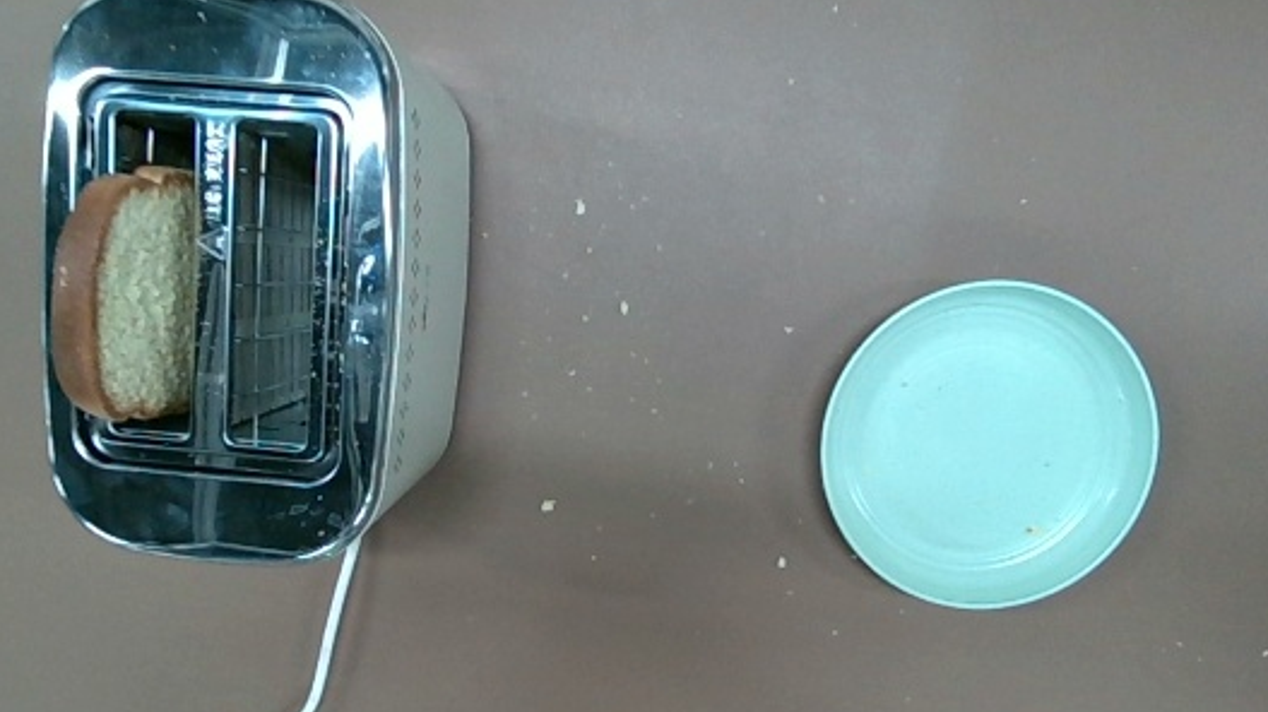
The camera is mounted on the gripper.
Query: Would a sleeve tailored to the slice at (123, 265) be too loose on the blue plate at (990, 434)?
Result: no
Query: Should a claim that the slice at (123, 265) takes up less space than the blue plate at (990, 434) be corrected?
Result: no
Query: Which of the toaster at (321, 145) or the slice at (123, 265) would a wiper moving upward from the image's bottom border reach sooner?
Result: the slice
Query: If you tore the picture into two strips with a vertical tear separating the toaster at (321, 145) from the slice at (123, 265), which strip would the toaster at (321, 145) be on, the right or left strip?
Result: right
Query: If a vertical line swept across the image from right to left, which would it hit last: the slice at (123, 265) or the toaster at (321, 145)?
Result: the slice
